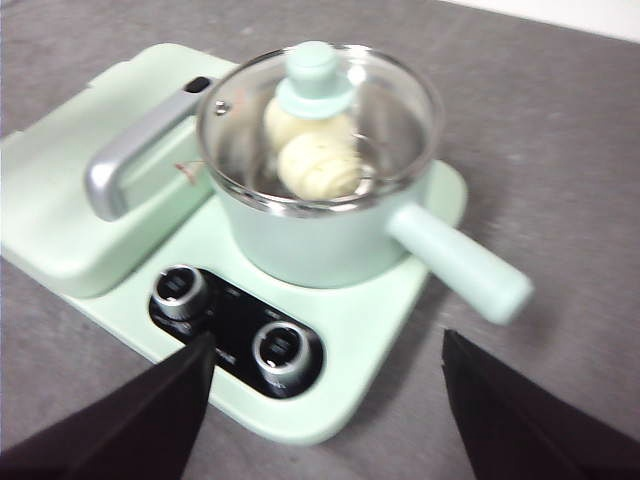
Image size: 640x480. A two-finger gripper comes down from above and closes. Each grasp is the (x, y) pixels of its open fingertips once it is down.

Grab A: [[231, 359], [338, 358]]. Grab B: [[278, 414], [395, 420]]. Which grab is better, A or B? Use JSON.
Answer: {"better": "A", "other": "misses"}

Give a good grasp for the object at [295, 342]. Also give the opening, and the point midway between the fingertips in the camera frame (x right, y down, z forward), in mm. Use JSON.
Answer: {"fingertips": [[240, 357], [329, 359]], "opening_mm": 56, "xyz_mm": [-27, 74, 279]}

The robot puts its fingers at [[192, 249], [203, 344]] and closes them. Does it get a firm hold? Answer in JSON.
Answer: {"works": false, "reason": "blocked"}

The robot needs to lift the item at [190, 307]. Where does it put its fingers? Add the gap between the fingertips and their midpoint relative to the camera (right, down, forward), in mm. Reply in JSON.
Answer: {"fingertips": [[147, 281], [218, 316]], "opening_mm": 62, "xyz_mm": [-99, 41, 308]}

